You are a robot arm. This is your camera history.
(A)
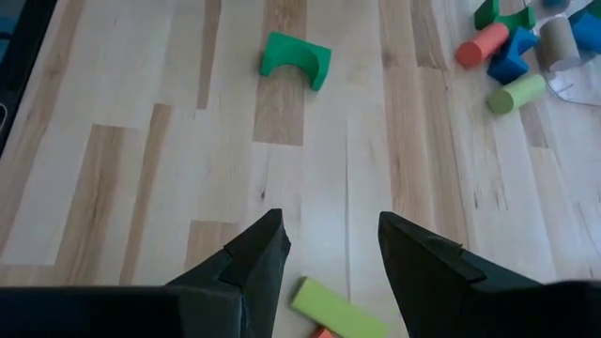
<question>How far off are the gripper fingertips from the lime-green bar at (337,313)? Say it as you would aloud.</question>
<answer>fifteen centimetres</answer>
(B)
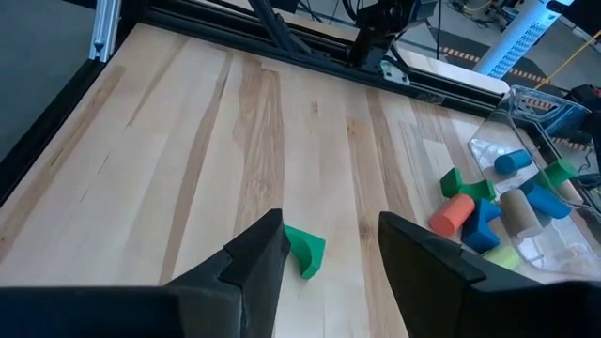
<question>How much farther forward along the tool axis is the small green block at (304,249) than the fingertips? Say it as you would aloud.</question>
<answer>fourteen centimetres</answer>
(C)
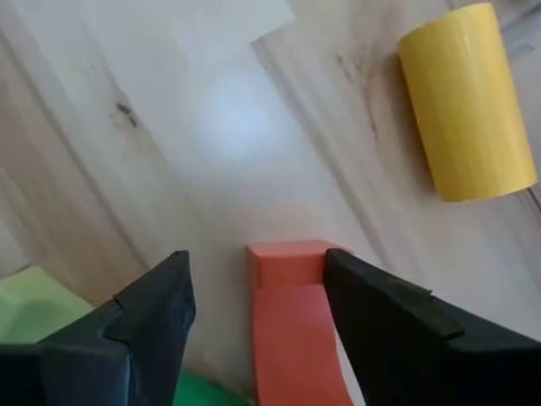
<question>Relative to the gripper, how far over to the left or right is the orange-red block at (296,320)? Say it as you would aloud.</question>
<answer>one centimetre to the right</answer>
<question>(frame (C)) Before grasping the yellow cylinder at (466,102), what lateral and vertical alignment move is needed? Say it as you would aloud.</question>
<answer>six centimetres to the right, five centimetres up</answer>
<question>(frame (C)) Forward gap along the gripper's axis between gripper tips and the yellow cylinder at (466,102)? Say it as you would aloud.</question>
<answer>two centimetres</answer>
